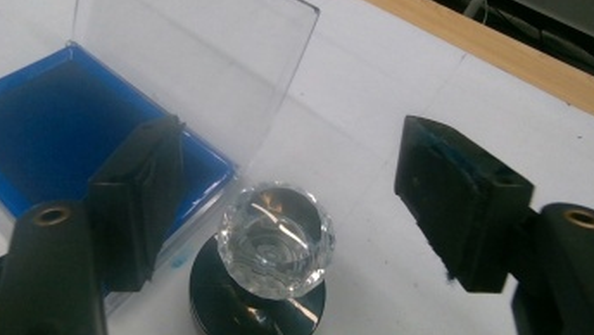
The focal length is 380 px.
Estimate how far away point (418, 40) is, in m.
0.31
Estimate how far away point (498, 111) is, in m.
0.26
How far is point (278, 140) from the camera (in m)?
0.22
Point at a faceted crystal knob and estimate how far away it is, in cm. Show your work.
Location: (275, 233)
Endpoints: (223, 220), (329, 263)
Span in the image = √((329 − 223)² + (263 − 220)²) = 114 px
Physical span ≈ 3.3 cm
Depth = focal length × physical span ÷ span in the image = 380 × 3.3 ÷ 114 = 11.0 cm
